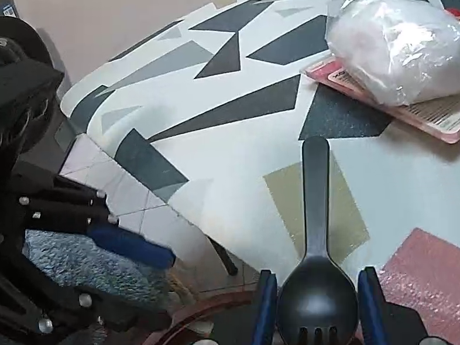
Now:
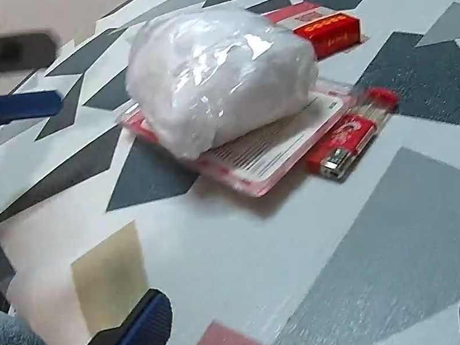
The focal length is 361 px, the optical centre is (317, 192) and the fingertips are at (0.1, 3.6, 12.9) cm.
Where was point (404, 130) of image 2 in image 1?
out of view
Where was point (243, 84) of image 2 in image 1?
[444, 59]
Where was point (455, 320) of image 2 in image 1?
out of view
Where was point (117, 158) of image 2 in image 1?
[301, 101]
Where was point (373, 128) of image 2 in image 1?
out of view
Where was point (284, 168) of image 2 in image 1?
out of view
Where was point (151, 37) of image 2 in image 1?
[356, 8]
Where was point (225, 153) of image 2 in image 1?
[417, 110]
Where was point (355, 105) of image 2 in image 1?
out of view
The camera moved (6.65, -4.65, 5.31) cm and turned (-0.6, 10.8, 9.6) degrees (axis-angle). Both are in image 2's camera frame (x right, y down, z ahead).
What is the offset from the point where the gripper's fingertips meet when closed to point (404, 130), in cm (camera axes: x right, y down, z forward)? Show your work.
In image 1: out of view, so can't triangulate
Depth by eye ≈ 22.2 cm
Right of the camera ≈ 5.5 cm
Down from the camera ≈ -3.9 cm
Offset = (right, down, depth) - fingertips = (5.5, -3.9, 22.2) - (0.1, 3.6, 12.9) = (5.4, -7.5, 9.3) cm
Between the fingers? no
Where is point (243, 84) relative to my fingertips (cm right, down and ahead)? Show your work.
In image 1: (444, 59)
Lens distortion: too large to triangulate
Depth by eye ≈ 17.8 cm
Right of the camera ≈ -3.8 cm
Down from the camera ≈ -5.6 cm
Offset = (right, down, depth) - fingertips = (-3.8, -5.6, 17.8) - (0.1, 3.6, 12.9) = (-3.9, -9.2, 4.9) cm
Between the fingers? no
